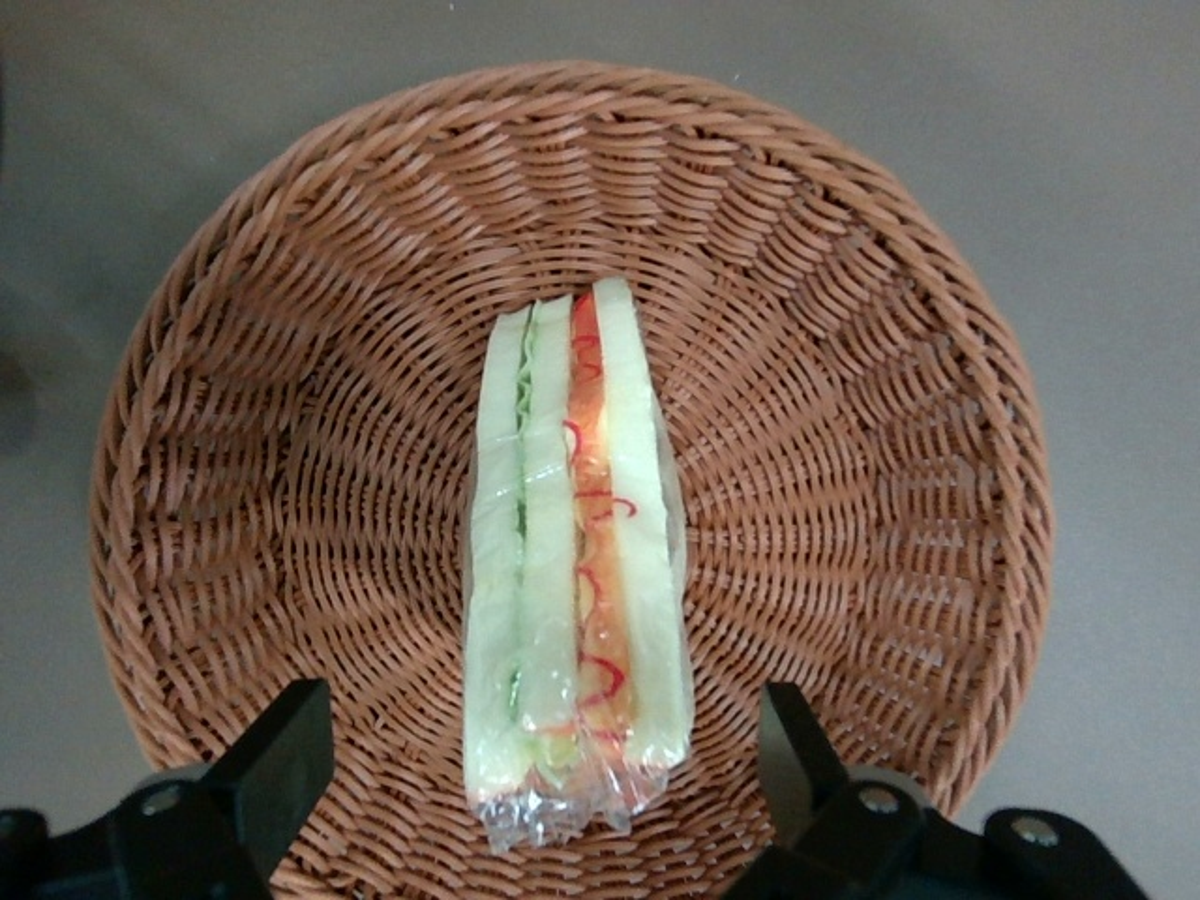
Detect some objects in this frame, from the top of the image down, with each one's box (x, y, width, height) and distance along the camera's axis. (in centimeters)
brown wicker basket: [92, 64, 960, 834]; 25.6 cm
wrapped sandwich: [463, 278, 231, 573]; 15.1 cm

